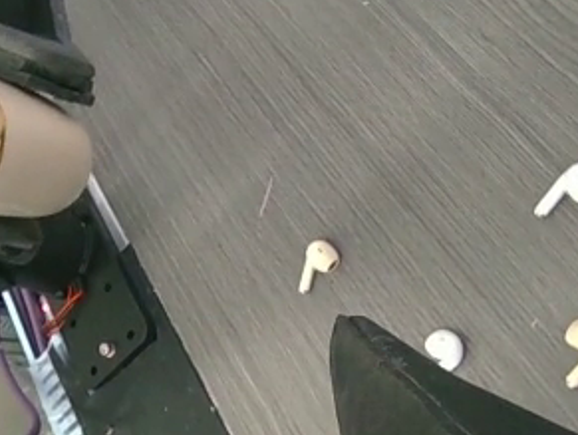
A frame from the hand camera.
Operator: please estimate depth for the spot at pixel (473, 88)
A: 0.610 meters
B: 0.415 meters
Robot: B
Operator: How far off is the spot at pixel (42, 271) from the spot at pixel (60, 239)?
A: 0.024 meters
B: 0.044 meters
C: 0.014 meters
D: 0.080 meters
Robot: A
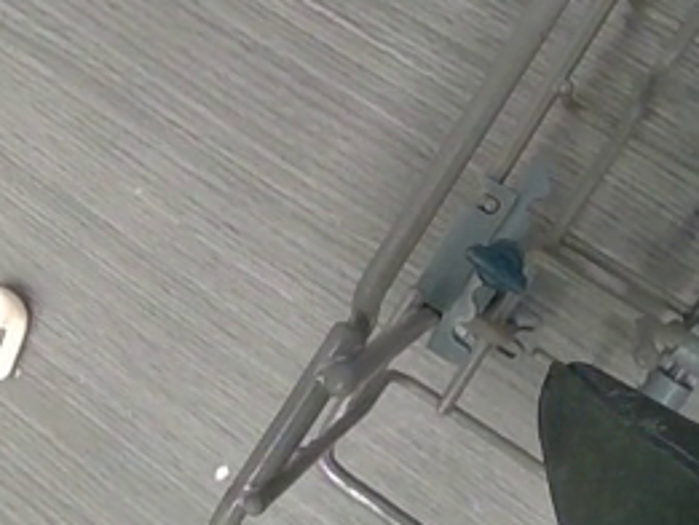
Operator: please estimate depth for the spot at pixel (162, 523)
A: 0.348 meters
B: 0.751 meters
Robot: A
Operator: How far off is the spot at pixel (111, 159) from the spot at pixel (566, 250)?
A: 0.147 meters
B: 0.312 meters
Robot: A
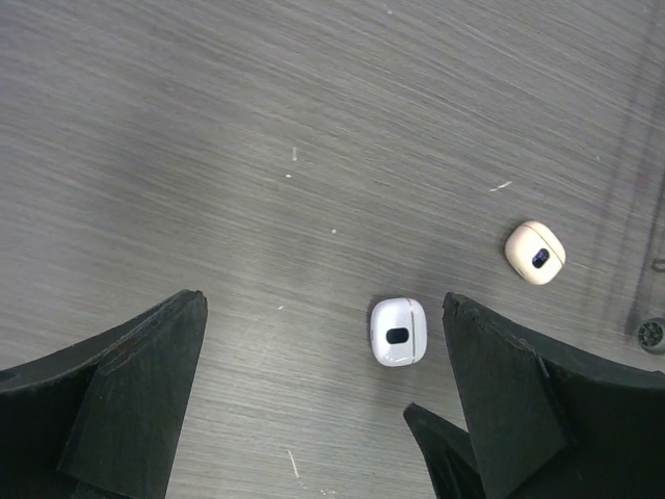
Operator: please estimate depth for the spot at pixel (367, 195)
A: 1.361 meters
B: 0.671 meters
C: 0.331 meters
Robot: C
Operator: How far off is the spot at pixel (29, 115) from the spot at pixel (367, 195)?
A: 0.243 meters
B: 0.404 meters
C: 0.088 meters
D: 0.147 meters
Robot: A
